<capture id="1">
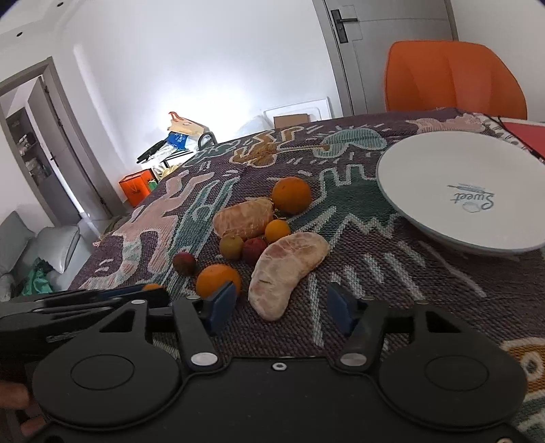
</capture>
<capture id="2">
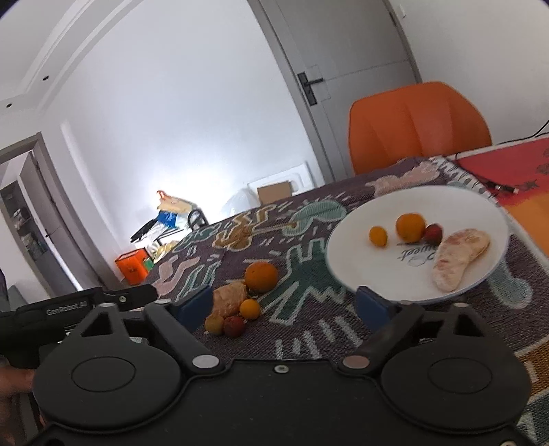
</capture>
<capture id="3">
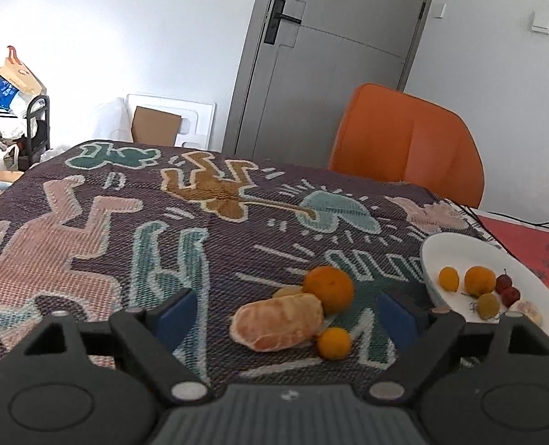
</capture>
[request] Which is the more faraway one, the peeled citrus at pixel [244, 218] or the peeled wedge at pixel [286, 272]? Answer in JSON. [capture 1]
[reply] {"answer": "peeled citrus"}
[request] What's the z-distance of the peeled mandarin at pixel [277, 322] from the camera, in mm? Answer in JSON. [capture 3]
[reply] {"answer_mm": 226}
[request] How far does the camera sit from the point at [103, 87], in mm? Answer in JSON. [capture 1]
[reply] {"answer_mm": 1728}
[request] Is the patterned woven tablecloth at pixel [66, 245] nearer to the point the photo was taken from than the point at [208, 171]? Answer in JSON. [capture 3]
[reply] {"answer": true}
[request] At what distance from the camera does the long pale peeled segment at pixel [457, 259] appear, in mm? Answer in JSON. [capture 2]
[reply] {"answer_mm": 202}
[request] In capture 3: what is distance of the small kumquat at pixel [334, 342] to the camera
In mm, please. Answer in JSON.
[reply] {"answer_mm": 226}
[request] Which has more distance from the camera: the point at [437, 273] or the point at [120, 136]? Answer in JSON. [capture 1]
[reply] {"answer": "point at [120, 136]"}
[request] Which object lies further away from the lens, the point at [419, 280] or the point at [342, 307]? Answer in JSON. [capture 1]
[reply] {"answer": "point at [419, 280]"}
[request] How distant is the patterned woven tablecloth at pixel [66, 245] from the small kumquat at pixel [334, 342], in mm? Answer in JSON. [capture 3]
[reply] {"answer_mm": 240}
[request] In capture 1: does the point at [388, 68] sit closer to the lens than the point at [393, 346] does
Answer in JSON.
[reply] {"answer": false}
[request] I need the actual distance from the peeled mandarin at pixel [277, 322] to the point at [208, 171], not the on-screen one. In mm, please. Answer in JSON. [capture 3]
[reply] {"answer_mm": 276}
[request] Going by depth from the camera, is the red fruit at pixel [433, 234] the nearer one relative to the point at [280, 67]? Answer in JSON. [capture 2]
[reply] {"answer": true}
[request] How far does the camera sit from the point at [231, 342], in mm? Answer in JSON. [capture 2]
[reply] {"answer_mm": 262}
